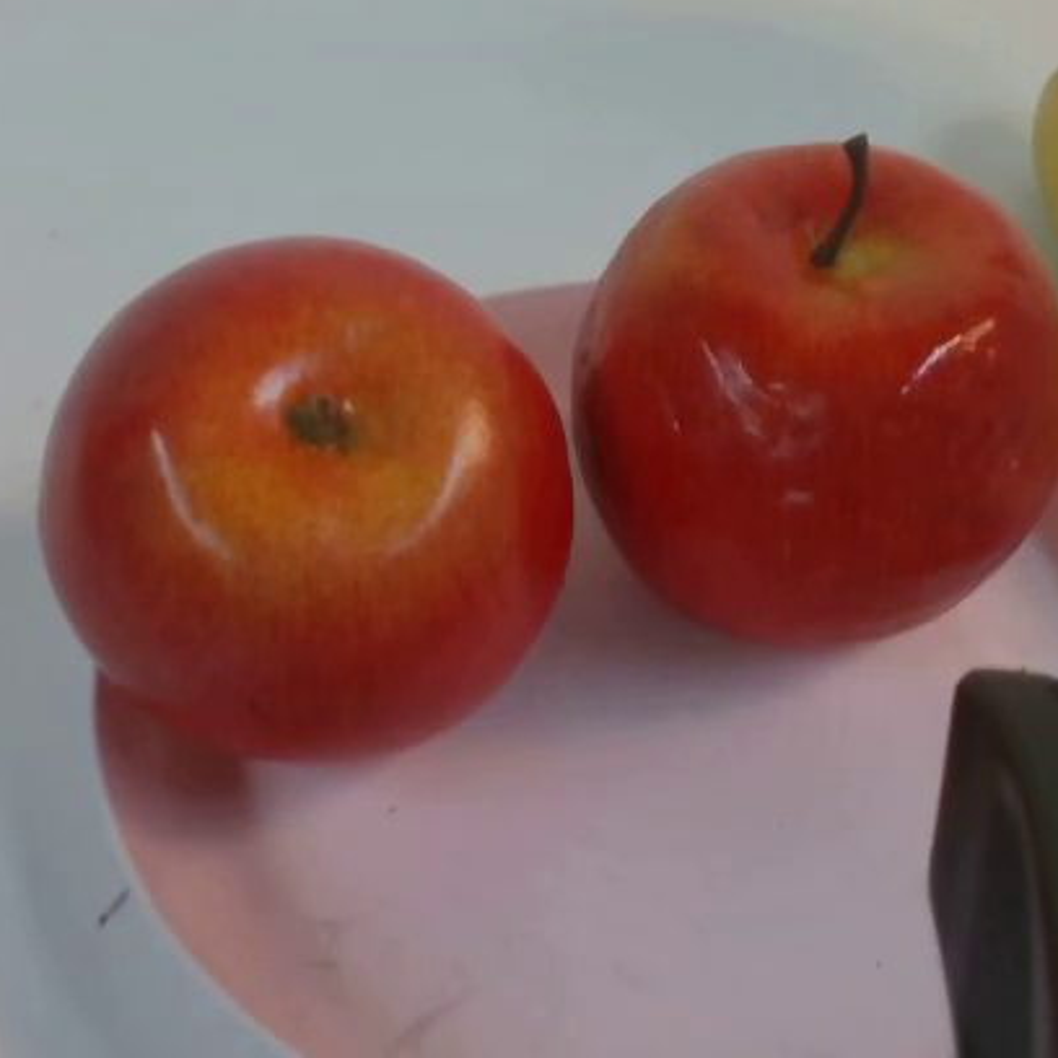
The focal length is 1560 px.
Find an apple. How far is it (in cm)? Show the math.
Location: (307, 493)
Opposite edges: (307, 239), (307, 758)
Span in pixels = 758 − 239 = 519 px
Actual span ≈ 6.1 cm
Depth = focal length × actual span ÷ span in pixels = 1560 × 6.1 ÷ 519 = 18.3 cm
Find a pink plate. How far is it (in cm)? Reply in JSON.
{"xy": [691, 854], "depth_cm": 20.9}
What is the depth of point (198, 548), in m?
0.165
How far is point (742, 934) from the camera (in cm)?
20.2
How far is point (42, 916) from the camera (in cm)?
20.4
